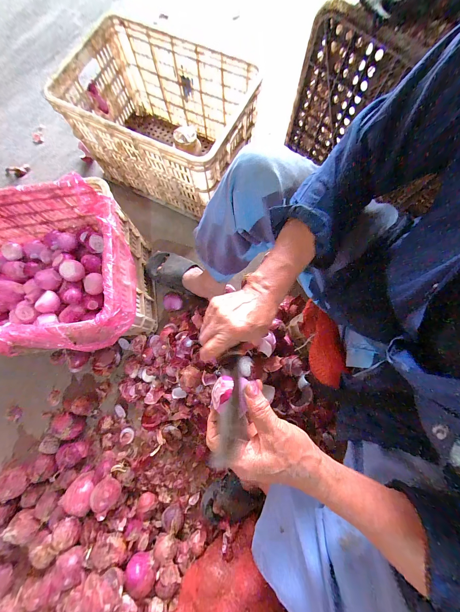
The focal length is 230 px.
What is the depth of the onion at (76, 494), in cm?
62.2
